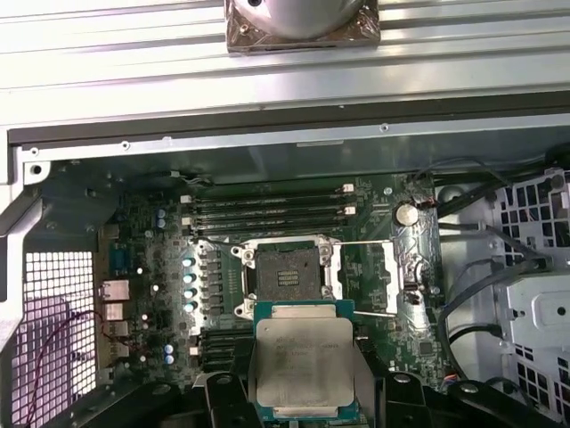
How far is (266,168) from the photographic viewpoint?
0.960 ft

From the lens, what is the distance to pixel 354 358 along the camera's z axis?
15.0cm

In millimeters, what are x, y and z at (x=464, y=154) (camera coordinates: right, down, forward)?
(146, -51, 282)

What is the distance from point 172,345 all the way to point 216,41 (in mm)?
297

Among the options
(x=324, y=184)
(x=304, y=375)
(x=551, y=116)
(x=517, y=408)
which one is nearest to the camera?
(x=517, y=408)

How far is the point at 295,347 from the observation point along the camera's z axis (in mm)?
155

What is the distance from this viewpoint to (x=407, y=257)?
326 mm

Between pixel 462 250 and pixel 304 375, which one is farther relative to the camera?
pixel 462 250

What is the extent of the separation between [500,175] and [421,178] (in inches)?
2.70

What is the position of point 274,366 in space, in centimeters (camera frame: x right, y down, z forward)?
(-0.4, 6.5, 15.4)

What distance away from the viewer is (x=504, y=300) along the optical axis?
0.809 feet

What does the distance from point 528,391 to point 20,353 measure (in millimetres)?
395

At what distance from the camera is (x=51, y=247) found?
24.6 centimetres

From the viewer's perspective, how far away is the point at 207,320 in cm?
32.6

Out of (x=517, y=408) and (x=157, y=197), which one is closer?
(x=517, y=408)

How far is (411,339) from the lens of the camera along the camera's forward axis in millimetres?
321

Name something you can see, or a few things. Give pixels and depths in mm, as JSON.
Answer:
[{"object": "cpu cover", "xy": [370, 276], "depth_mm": 326}]

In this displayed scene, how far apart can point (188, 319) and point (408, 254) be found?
0.696 ft
